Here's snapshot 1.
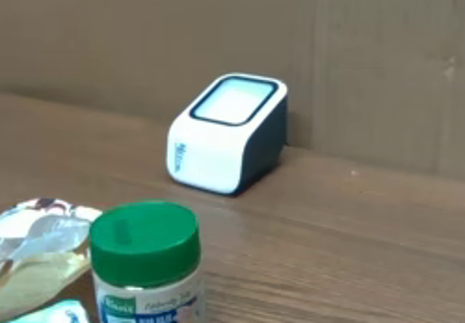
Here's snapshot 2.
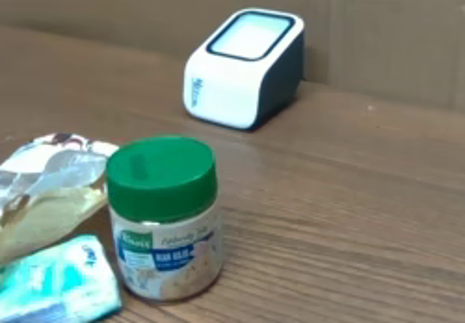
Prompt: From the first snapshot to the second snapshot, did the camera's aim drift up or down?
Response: down

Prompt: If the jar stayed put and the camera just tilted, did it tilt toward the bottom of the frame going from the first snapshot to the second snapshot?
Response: yes

